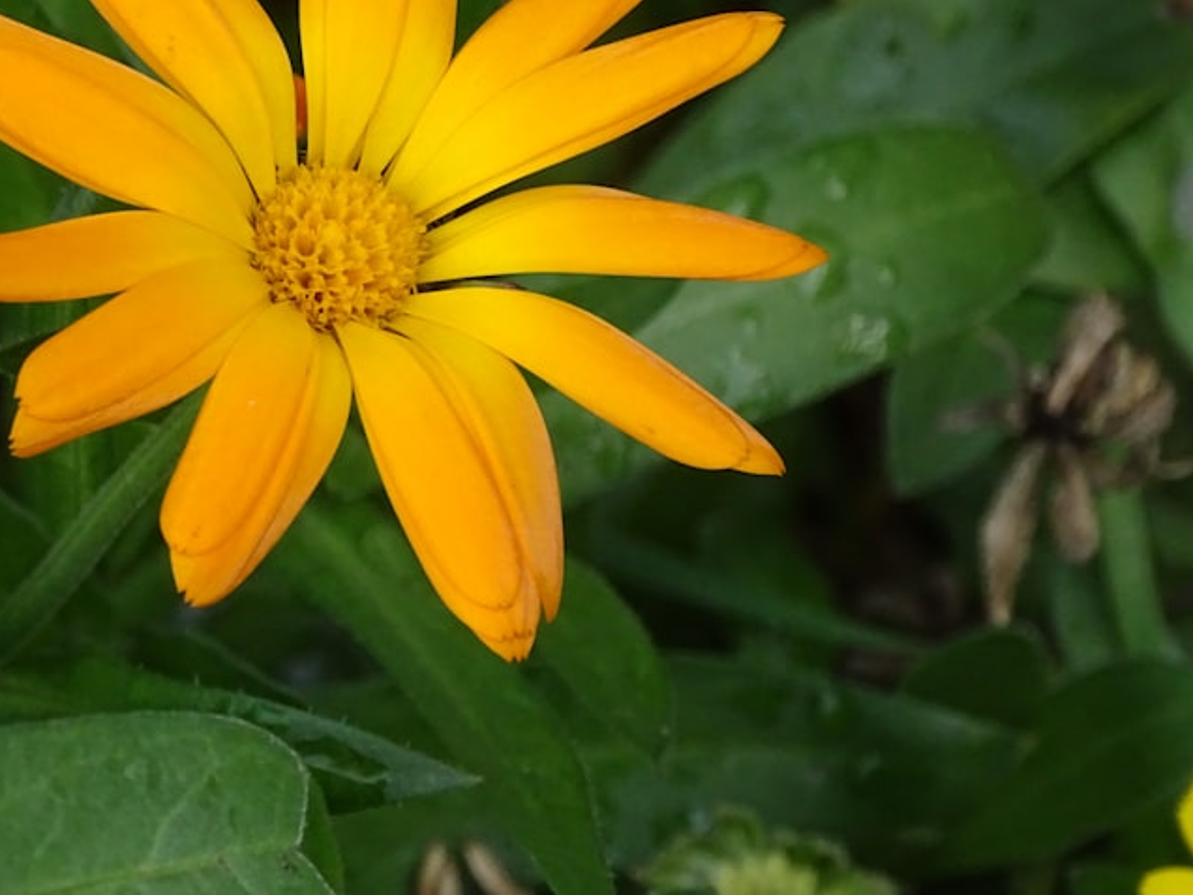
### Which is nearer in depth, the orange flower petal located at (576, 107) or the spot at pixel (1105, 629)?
The orange flower petal located at (576, 107)

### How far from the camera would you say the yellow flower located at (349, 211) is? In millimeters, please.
191 mm

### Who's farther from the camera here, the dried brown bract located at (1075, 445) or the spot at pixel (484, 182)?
The dried brown bract located at (1075, 445)

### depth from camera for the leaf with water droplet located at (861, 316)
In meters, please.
0.229 m

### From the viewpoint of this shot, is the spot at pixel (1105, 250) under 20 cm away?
Nope

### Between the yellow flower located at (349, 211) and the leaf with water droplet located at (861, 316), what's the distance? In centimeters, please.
5.6 cm

